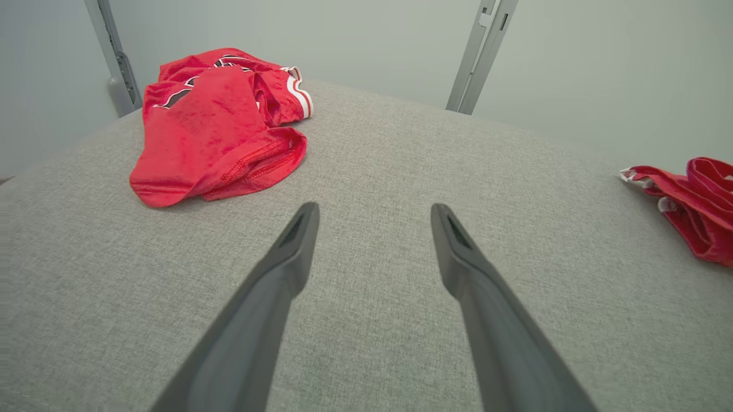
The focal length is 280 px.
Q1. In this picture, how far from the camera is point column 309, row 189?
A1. About 24.7 cm

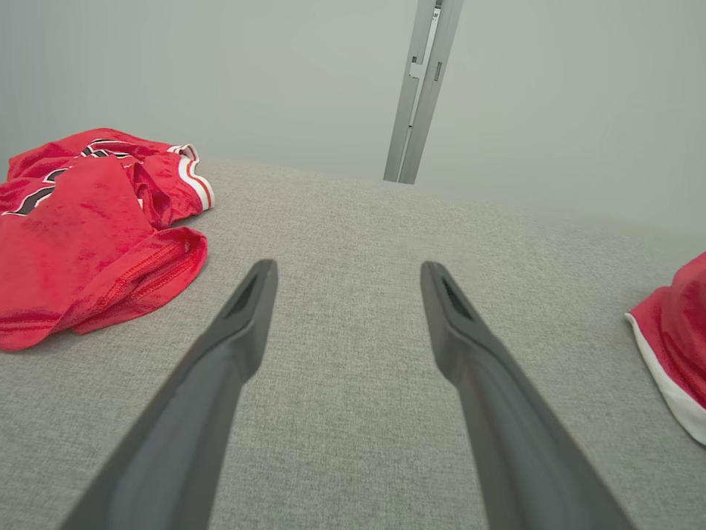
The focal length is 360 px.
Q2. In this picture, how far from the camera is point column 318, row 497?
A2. About 17.3 cm

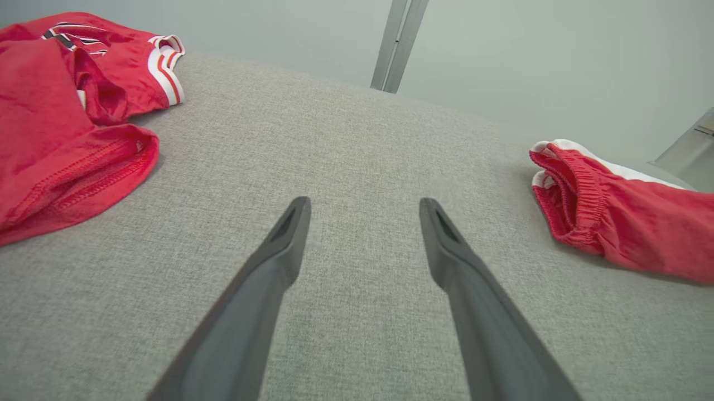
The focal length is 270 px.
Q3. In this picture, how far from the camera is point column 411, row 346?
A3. About 15.2 cm

